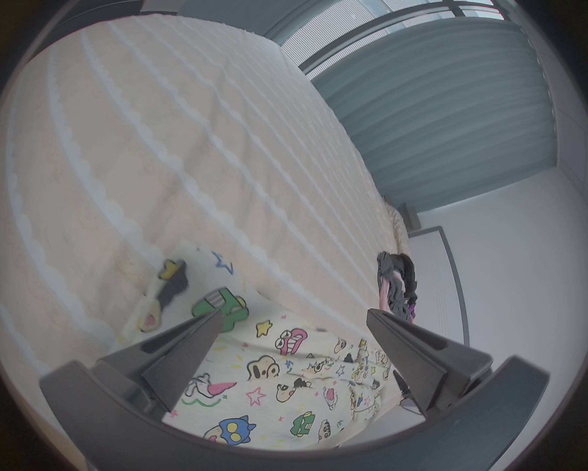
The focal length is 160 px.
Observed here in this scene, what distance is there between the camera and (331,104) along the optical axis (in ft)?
3.416

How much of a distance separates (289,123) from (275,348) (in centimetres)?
45.8

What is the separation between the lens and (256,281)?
17.8 centimetres

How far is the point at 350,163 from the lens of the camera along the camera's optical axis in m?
0.700

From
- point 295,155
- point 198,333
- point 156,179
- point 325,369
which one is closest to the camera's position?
point 198,333

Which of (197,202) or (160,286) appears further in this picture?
(197,202)

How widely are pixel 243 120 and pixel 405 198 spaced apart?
1.867 m

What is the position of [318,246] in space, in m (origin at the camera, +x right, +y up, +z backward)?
(0.046, -0.020, -0.293)

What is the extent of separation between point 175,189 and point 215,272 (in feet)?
0.301

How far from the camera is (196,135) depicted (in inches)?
6.22

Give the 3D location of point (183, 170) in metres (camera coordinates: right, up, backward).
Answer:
(-0.117, 0.070, -0.141)

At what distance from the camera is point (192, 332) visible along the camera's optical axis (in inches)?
2.40

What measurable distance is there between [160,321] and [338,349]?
0.275 metres

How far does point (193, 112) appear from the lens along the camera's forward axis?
6.22 inches

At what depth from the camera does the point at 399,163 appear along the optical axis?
1.210 metres

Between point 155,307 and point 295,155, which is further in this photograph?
point 295,155

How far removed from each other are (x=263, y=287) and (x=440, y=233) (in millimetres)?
1750

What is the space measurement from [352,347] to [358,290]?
5.77 inches

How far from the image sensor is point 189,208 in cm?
14.0

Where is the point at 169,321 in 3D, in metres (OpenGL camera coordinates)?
(-0.087, -0.060, -0.085)

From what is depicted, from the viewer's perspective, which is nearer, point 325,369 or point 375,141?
point 325,369

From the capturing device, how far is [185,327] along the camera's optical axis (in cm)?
6.2

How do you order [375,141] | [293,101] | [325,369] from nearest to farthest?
1. [325,369]
2. [293,101]
3. [375,141]
